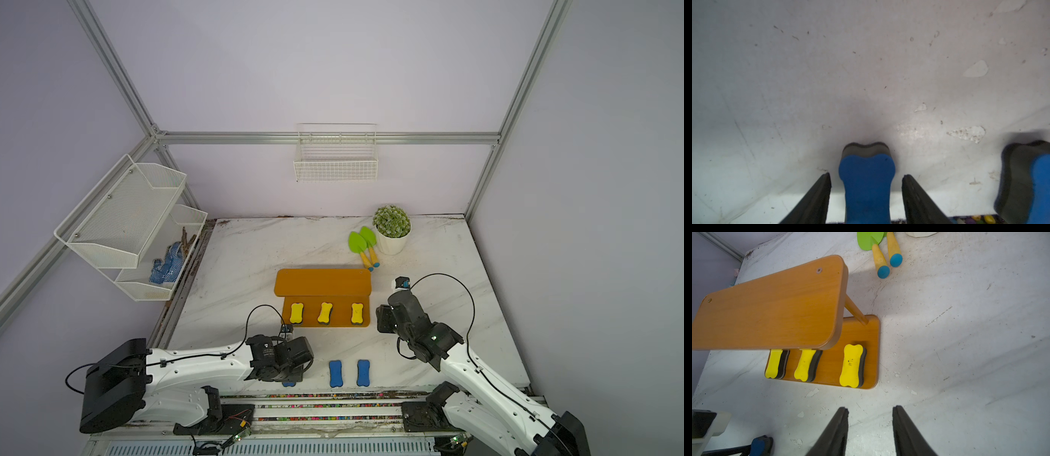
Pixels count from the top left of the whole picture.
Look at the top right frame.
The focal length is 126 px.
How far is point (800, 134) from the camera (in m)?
0.098
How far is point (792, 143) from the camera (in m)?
0.099
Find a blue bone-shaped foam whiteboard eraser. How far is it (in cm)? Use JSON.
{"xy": [867, 194], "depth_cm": 8.5}
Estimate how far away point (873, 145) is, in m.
0.098
